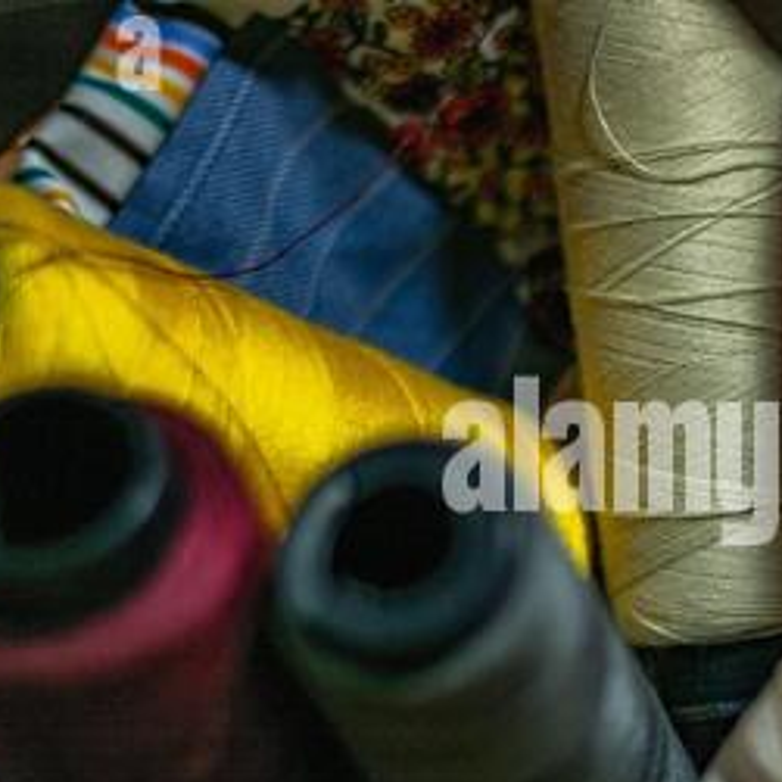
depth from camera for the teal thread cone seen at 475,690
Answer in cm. about 33.9 cm
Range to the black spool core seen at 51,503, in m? about 0.354 m
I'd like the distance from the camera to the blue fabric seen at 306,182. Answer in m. about 0.508 m
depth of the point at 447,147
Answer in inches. about 20.5 in
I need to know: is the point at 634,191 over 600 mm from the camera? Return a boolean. false
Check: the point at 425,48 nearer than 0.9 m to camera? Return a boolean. true
